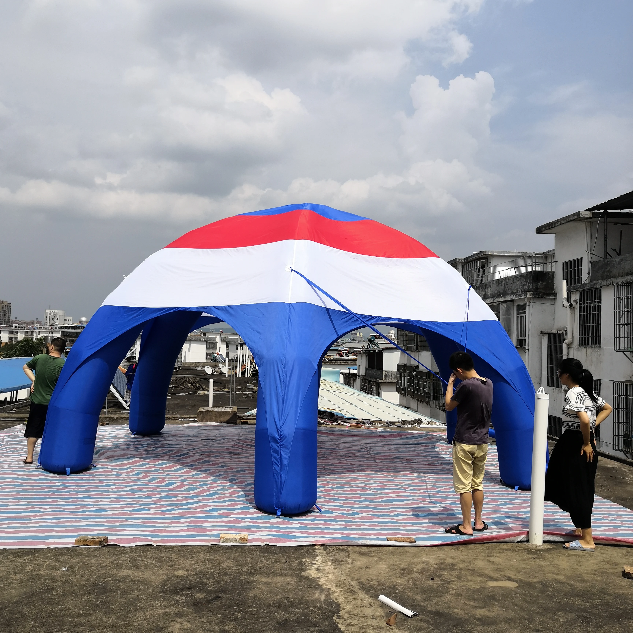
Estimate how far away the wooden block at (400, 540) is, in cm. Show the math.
Edge pixels: (386, 538), (415, 540)
Actual size ≈ 28.1 cm
Apparent size = √((415 − 386)² + (540 − 538)²) = 29 px
Focal length ≈ 580 px
Distance = focal length × actual size ÷ apparent size = 580 × 28.1 ÷ 29 = 562.0 cm
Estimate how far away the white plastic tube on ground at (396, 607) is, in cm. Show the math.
Edge pixels: (378, 596), (416, 616)
Actual size ≈ 30.0 cm
Apparent size = √((416 − 378)² + (616 − 596)²) = 43 px
Distance = focal length × actual size ÷ apparent size = 580 × 30.0 ÷ 43 = 404.7 cm
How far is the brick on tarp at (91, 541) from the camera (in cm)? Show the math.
Edge pixels: (74, 540), (108, 541)
Actual size ≈ 30.3 cm
Apparent size = √((108 − 74)² + (541 − 540)²) = 34 px
Distance = focal length × actual size ÷ apparent size = 580 × 30.3 ÷ 34 = 516.9 cm
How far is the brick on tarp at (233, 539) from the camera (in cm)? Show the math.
Edge pixels: (219, 538), (248, 538)
Actual size ≈ 26.4 cm
Apparent size = 248 − 219 = 29 px
Distance = focal length × actual size ÷ apparent size = 580 × 26.4 ÷ 29 = 528.0 cm
